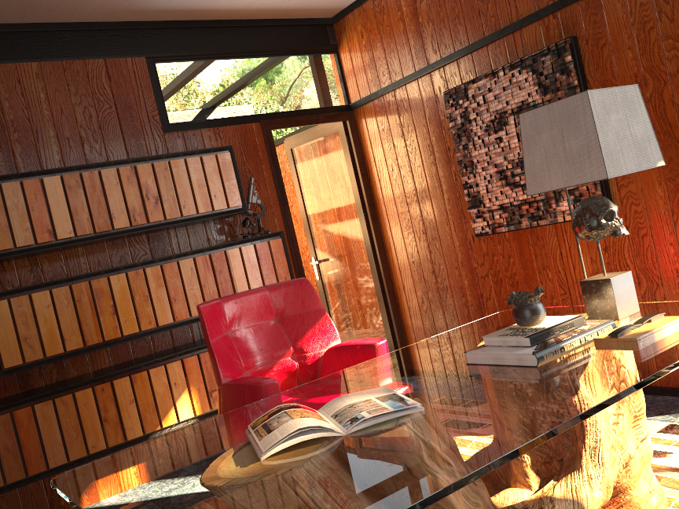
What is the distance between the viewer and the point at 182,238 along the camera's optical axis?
410 centimetres

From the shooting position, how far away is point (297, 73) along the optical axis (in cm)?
468

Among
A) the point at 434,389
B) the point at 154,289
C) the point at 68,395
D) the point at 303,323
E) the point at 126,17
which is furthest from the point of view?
the point at 126,17

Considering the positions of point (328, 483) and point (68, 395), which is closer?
point (328, 483)

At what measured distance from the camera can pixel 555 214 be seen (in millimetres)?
3580

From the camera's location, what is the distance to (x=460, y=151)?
13.2 ft

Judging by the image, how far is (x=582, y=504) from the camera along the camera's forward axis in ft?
6.45

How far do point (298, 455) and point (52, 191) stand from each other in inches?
93.3

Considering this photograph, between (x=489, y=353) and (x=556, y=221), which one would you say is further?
(x=556, y=221)

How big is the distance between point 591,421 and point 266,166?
2882 millimetres

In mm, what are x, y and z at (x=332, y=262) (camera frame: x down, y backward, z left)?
(62, -5253, 56)

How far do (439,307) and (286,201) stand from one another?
121 cm

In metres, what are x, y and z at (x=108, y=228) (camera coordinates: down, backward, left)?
(-0.13, -3.55, 1.17)

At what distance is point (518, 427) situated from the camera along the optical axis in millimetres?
1453

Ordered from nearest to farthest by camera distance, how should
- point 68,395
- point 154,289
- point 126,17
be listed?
point 68,395
point 154,289
point 126,17

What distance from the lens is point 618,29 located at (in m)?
3.17

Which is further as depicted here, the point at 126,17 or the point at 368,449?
the point at 126,17

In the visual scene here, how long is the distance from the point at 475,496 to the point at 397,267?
2.93 metres

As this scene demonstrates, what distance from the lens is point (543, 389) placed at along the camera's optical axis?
168 cm

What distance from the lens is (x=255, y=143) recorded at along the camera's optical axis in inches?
174

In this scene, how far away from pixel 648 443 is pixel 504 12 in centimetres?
235

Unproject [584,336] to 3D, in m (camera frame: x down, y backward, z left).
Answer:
(0.24, -2.01, -0.71)

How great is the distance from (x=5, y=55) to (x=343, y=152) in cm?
222
